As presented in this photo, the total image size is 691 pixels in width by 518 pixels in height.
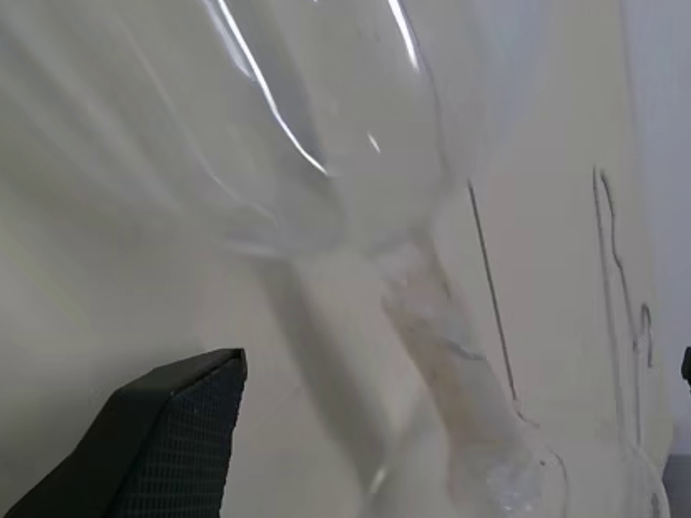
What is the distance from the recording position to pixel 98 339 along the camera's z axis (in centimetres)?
9.4

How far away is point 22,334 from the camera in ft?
0.283

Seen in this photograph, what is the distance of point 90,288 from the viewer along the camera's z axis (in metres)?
0.093

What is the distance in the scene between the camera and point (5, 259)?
0.279ft

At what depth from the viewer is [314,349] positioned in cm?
13.7

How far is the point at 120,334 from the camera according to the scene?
9.7 cm

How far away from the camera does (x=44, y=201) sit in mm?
89

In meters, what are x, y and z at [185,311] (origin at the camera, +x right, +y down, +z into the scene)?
(-0.025, 0.008, 0.106)

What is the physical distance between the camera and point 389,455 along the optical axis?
154 mm

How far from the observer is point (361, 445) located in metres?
0.148

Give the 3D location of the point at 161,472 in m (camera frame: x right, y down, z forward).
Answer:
(-0.019, 0.023, 0.070)

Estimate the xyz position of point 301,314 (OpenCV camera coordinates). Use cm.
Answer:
(-0.9, 1.1, 13.4)
